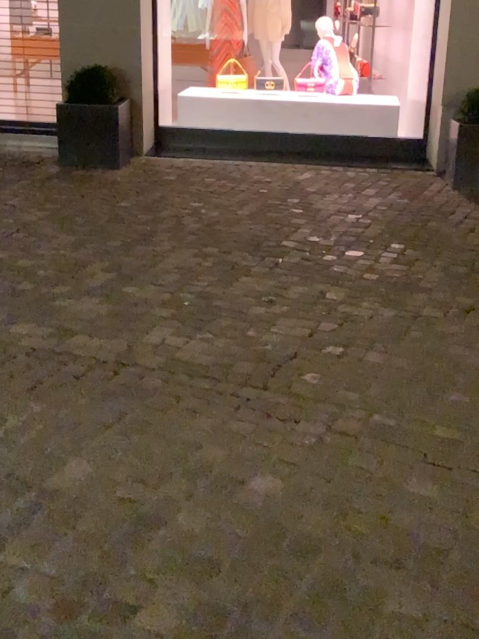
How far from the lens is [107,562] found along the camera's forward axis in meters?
2.22

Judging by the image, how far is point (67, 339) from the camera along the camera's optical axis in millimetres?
3643

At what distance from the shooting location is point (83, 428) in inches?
114

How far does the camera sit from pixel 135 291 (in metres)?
4.23

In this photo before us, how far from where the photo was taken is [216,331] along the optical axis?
3.76 m

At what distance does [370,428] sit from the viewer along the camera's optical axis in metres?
2.94

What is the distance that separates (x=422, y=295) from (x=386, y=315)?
1.12ft

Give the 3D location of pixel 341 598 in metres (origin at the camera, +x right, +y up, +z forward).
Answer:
(0.25, -0.67, 2.10)

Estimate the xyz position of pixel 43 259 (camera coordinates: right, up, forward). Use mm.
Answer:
(-1059, 329, 4693)

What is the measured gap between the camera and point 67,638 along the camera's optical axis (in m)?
1.96

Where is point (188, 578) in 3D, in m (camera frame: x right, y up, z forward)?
(-0.12, -0.63, 2.16)

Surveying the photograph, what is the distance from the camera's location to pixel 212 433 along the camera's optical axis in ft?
9.52

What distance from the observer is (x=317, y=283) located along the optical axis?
14.3 ft
